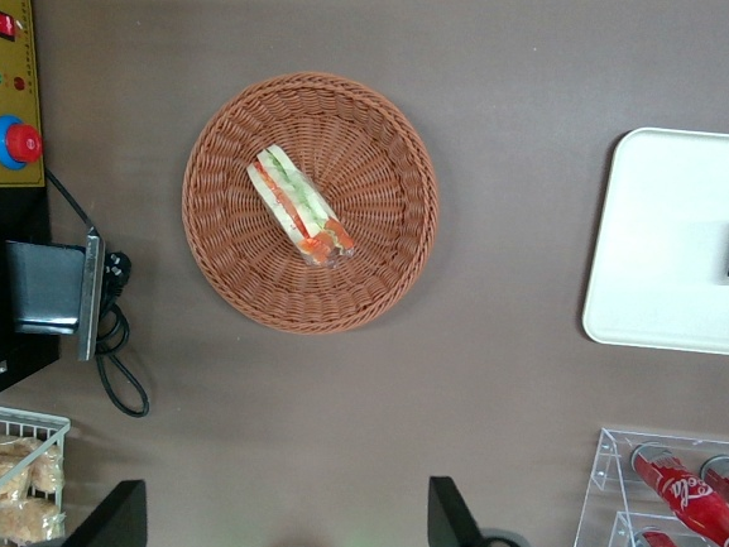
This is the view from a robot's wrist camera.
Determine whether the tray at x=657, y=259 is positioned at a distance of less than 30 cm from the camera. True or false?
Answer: False
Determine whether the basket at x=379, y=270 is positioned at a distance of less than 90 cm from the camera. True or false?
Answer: True
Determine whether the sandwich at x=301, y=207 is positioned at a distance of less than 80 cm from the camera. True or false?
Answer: True
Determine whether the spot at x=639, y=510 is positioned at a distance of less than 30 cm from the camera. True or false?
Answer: False
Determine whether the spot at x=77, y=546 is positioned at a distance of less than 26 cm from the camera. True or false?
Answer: True
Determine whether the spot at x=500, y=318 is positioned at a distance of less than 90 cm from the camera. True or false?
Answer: True
